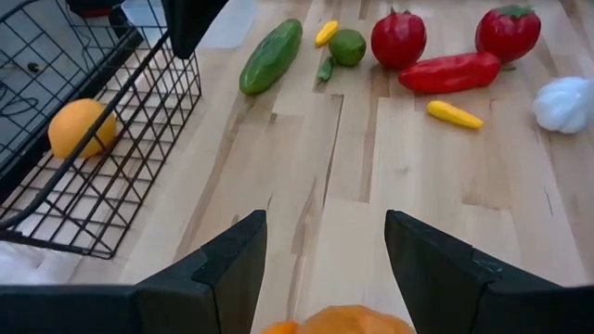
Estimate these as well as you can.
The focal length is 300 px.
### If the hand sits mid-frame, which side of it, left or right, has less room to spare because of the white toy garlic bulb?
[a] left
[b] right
[b] right

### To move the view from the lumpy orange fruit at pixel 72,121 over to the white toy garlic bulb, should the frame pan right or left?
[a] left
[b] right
[b] right

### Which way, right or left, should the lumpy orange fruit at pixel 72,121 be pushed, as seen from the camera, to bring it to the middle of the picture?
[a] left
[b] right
[b] right

